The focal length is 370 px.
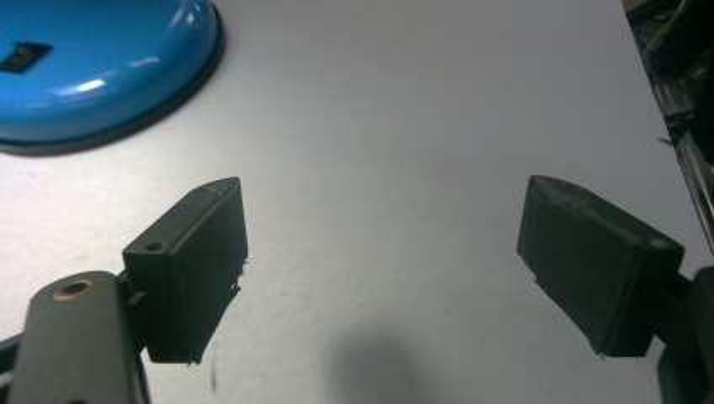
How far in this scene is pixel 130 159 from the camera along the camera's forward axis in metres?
0.175

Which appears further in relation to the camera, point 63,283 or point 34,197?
point 34,197

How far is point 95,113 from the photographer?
0.547 ft

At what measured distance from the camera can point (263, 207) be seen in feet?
0.507

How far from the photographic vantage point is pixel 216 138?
17.9 centimetres

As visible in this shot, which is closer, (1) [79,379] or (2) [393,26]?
(1) [79,379]

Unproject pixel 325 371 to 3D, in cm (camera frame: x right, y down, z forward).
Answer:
(-1.0, 5.5, 11.8)

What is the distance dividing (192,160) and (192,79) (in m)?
0.049

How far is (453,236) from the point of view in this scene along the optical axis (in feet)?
0.464

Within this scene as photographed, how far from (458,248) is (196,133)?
0.447 ft

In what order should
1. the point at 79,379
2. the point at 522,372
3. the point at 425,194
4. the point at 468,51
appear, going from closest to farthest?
1. the point at 79,379
2. the point at 522,372
3. the point at 425,194
4. the point at 468,51

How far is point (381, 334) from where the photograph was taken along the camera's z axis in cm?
12.3

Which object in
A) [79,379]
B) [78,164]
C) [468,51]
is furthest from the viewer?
[468,51]

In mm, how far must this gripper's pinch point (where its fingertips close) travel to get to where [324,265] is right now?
38

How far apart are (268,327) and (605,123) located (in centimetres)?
17.2

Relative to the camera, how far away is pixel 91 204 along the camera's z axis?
6.35 inches

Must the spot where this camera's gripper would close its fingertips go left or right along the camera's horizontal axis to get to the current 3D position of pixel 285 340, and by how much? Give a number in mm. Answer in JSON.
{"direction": "left", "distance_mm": 33}

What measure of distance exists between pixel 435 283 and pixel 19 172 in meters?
0.199

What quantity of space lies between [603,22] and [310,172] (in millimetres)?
194

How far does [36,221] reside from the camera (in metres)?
0.158

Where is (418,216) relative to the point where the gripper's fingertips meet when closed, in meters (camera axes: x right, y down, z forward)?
(0.016, -0.001, 0.035)

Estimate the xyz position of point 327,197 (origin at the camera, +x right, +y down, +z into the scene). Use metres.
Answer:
(-0.012, -0.002, 0.155)

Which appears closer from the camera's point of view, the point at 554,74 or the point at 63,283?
the point at 63,283

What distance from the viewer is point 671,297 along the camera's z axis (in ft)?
0.210

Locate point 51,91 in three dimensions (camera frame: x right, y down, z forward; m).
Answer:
(-0.142, -0.051, 0.169)

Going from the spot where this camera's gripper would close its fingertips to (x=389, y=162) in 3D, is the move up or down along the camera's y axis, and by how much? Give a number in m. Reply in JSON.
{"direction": "up", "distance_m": 0.024}

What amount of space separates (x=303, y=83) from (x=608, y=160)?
0.151 meters
